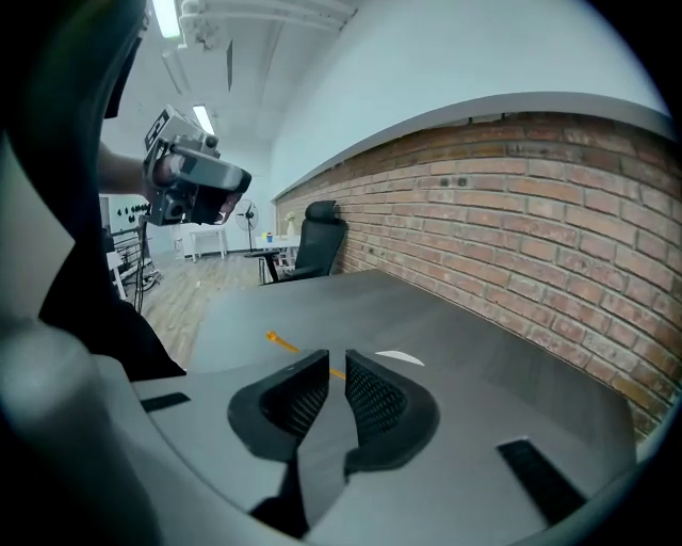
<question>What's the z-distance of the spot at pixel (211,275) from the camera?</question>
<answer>About 255.9cm.</answer>
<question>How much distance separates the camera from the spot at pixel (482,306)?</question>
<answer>About 44.8cm.</answer>
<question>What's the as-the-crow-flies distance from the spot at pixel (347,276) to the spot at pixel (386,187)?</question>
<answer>About 50.8cm.</answer>
